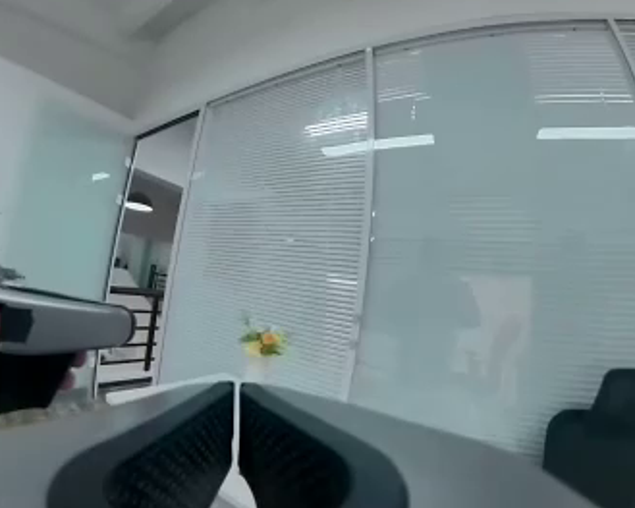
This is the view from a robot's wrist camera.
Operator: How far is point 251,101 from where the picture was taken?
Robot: 1529 millimeters
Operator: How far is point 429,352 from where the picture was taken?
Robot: 971 millimeters
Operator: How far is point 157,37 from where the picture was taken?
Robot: 2146 millimeters
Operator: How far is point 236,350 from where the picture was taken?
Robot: 1286 millimeters
